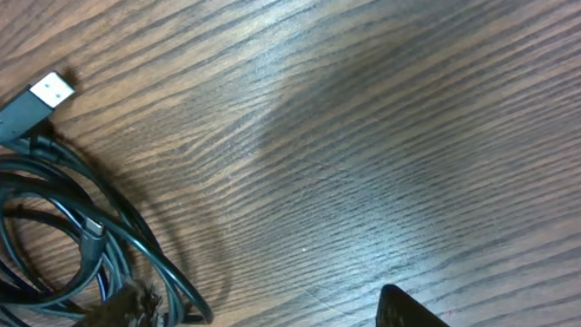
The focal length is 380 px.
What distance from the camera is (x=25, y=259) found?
213mm

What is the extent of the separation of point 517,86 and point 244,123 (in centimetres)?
10.7

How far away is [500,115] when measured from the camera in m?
0.150

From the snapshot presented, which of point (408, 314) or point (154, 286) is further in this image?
point (154, 286)

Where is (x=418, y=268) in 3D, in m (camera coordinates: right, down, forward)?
(0.059, 0.048, 0.178)

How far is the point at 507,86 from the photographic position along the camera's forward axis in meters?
0.146

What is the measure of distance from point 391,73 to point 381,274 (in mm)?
92

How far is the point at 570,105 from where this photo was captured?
0.476 feet

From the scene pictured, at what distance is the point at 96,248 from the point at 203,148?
0.243ft

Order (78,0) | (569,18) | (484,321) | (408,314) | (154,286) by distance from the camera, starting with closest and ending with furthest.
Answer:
(408,314) → (569,18) → (78,0) → (484,321) → (154,286)

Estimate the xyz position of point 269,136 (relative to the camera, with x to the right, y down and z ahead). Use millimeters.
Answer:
(-9, -12, 167)

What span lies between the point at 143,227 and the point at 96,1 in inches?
4.16

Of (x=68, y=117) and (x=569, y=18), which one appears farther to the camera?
(x=68, y=117)

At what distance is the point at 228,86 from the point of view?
161 millimetres

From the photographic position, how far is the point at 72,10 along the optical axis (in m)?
0.160

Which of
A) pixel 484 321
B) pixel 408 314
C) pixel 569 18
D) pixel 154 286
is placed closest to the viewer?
pixel 408 314

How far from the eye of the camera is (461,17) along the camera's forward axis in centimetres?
14.0

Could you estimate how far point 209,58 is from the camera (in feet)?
0.520

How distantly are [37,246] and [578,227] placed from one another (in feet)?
0.872

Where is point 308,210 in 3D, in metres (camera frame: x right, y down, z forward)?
(0.008, 0.022, 0.176)

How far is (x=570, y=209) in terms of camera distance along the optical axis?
15.8 centimetres

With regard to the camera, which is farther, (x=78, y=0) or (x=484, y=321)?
(x=484, y=321)
